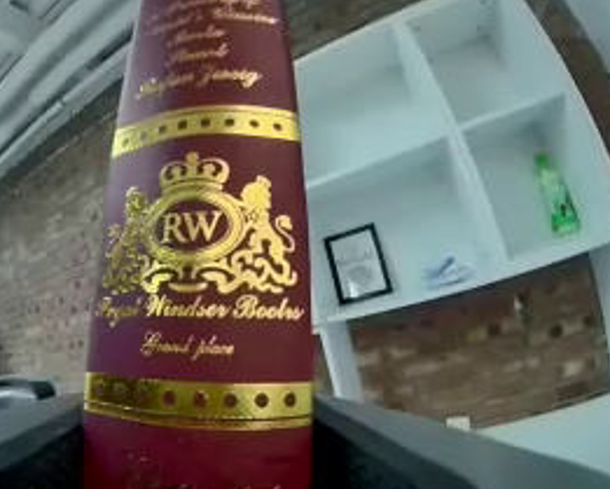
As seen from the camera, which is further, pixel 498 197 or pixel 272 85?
pixel 498 197

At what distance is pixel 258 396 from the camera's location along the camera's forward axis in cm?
7.9

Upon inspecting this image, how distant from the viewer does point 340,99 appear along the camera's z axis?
3.606 ft

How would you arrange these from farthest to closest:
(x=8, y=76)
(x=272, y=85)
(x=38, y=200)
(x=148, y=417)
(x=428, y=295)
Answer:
1. (x=38, y=200)
2. (x=8, y=76)
3. (x=428, y=295)
4. (x=272, y=85)
5. (x=148, y=417)

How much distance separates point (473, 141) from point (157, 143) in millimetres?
947

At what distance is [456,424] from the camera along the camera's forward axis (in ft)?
2.898

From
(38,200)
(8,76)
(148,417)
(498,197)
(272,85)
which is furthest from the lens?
(38,200)

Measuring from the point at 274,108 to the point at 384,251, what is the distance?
3.234 feet

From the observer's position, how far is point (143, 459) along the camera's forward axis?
0.235 ft

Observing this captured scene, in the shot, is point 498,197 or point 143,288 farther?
point 498,197

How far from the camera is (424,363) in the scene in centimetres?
107.9

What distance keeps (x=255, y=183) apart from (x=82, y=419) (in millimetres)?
79

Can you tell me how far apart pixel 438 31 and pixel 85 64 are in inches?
57.75

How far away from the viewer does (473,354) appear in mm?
1037

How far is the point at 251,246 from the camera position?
8.4 cm

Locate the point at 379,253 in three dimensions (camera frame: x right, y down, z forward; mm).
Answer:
(215, 27, 1043)

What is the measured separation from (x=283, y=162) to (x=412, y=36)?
898 millimetres

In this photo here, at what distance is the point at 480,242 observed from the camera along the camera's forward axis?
85.4cm

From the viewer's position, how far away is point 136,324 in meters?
0.077

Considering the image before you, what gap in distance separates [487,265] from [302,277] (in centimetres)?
84.2

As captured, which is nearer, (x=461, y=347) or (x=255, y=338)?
(x=255, y=338)

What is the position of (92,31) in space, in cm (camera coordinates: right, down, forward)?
(-85.1, -91.0, 115.5)

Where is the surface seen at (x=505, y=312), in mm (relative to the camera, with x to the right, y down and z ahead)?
(585, 195, 1011)
